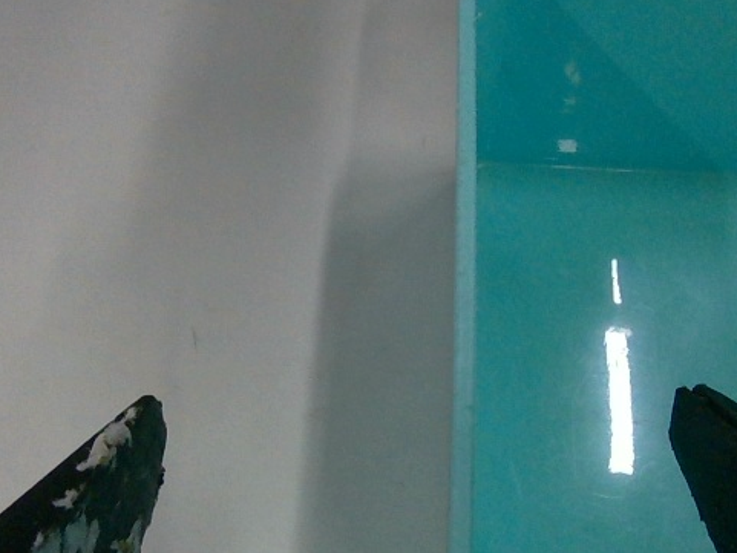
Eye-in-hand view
For alignment with the turquoise bin, would you move the gripper left or right?
Answer:
Right
Robot self-check: advance 10 inches in gripper direction; still short of the turquoise bin? (yes/no)
Answer:
No
